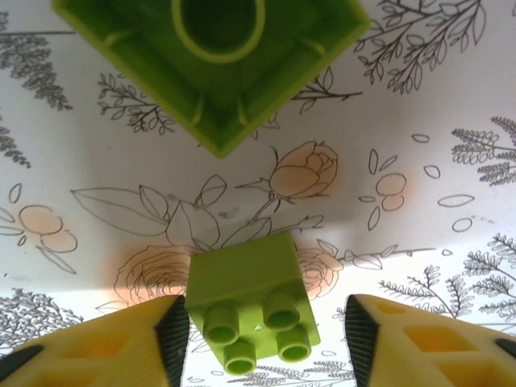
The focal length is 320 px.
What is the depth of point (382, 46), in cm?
6.9
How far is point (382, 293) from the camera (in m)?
0.115
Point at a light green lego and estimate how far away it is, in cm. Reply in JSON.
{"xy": [247, 304], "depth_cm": 8.2}
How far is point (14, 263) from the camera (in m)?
0.092
